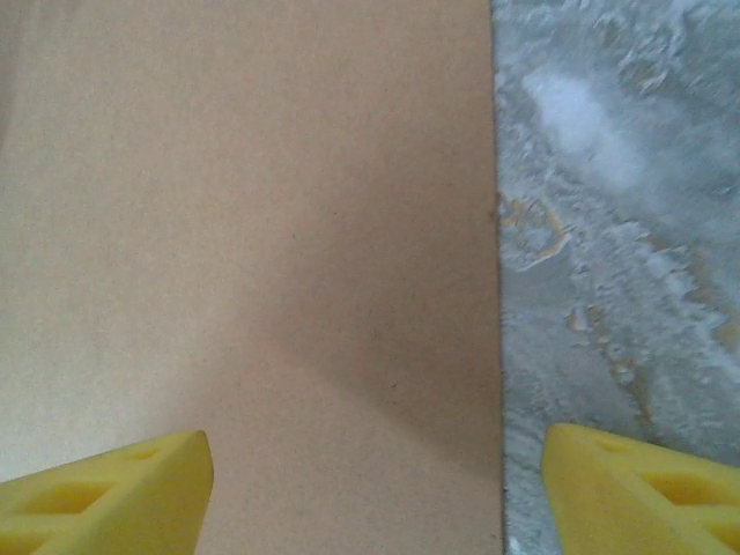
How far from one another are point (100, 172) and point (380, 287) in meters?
0.13

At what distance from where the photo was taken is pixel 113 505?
0.206 ft

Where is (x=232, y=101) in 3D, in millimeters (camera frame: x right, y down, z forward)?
(-44, -56, 143)

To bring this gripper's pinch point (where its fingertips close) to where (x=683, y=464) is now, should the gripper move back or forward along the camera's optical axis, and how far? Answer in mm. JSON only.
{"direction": "back", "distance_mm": 22}

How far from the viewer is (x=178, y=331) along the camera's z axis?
0.499ft

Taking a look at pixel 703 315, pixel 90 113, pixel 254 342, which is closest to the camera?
pixel 703 315

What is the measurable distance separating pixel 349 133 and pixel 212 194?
53 mm

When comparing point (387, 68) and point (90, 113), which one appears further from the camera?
point (90, 113)

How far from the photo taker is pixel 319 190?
0.13m

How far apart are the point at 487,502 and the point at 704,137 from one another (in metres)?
0.09

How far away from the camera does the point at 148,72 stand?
0.17m

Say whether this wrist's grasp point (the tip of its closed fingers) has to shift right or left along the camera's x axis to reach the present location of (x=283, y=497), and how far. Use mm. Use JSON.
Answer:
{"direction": "left", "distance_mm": 26}

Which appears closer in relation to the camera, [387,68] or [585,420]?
[585,420]

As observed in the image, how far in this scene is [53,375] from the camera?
18.7cm

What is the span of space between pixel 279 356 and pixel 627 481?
0.302 feet

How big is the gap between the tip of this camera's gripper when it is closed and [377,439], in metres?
0.02

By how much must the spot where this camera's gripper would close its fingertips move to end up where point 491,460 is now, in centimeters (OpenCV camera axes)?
(2.6, 0.6, 0.8)

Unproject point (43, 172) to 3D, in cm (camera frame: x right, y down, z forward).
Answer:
(-14.5, -4.6, 19.7)

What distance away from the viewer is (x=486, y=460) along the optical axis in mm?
102

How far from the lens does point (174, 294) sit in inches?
6.06

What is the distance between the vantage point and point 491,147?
0.341 ft

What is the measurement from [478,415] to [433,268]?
0.04 meters

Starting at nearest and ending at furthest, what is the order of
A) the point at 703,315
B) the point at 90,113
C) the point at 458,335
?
1. the point at 703,315
2. the point at 458,335
3. the point at 90,113

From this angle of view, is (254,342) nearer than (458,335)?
No

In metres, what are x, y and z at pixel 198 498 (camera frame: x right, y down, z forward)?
(-0.034, 0.044, 0.089)

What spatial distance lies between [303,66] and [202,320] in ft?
0.28

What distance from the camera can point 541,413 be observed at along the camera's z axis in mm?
97
